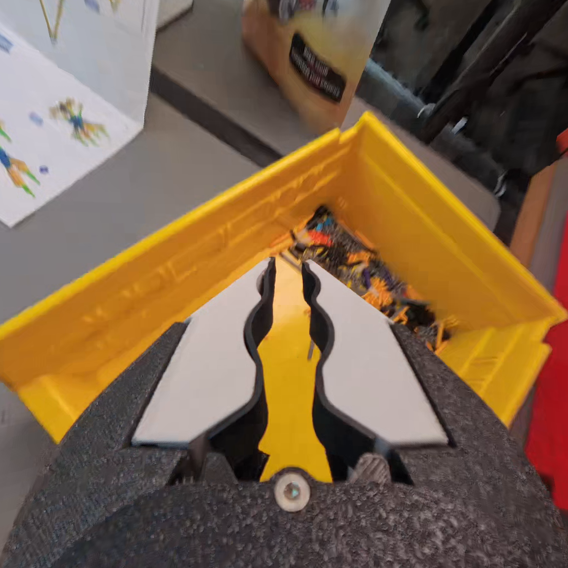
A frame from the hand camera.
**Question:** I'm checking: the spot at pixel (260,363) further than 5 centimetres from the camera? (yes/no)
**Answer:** Yes.

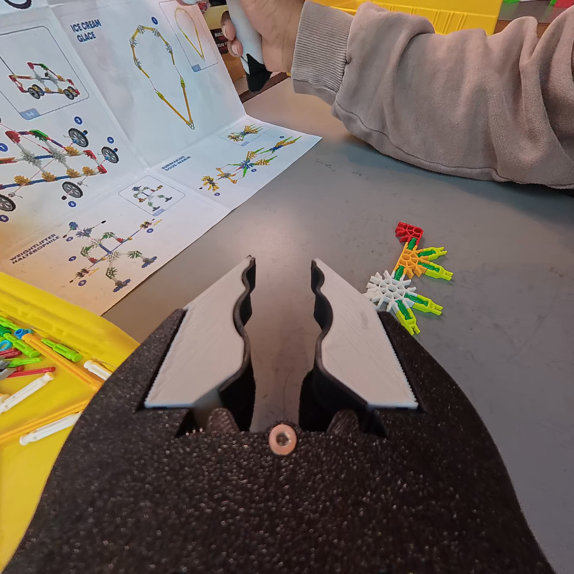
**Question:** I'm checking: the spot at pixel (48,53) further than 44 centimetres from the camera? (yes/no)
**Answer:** No.

